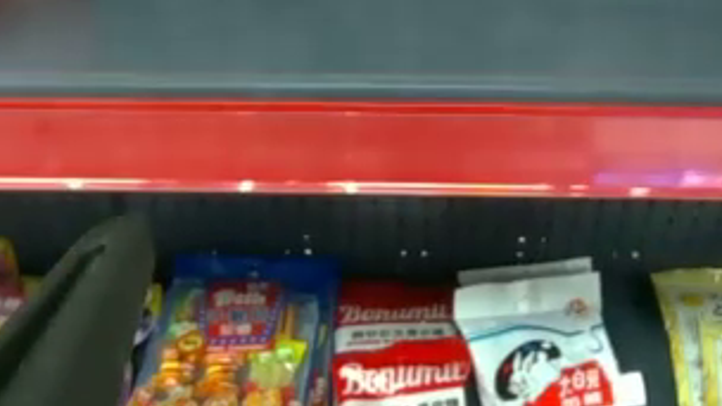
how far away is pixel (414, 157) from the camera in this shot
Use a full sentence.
The distance from the camera to pixel (414, 157) is 0.344 metres.

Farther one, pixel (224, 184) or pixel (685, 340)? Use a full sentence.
Between pixel (224, 184) and pixel (685, 340), the one lying at greater depth is pixel (685, 340).

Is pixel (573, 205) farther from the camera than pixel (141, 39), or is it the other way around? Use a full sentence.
Of pixel (573, 205) and pixel (141, 39), the one with the larger depth is pixel (573, 205).

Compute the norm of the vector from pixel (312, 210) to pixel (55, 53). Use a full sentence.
The 3D distance between pixel (312, 210) and pixel (55, 53) comes to 0.426 metres.

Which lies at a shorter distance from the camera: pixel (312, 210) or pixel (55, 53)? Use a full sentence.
For pixel (312, 210) versus pixel (55, 53), closer to the camera is pixel (55, 53).

